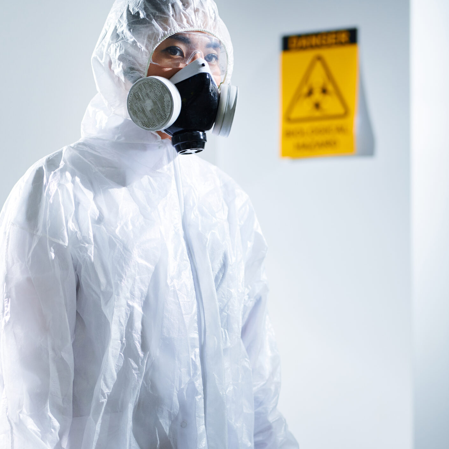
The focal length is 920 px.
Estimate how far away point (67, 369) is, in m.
1.546
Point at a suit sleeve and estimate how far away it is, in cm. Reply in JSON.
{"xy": [32, 358], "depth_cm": 153.5}
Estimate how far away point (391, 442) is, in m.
1.986
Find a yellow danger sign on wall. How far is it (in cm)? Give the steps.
Position in the image: (319, 92)
Edges: (314, 154), (324, 32)
Size in pixels = √((324 - 314)² + (154 - 32)²) = 122 px
Physical size ≈ 26.9 cm
Depth = focal length × physical size / size in pixels = 920 × 26.9 / 122 = 202.9 cm
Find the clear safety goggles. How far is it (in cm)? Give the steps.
Position in the image: (189, 52)
Edges: (154, 51), (226, 56)
Size in pixels = √((226 - 154)² + (56 - 51)²) = 72 px
Physical size ≈ 13.0 cm
Depth = focal length × physical size / size in pixels = 920 × 13.0 / 72 = 166.1 cm
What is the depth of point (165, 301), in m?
1.612
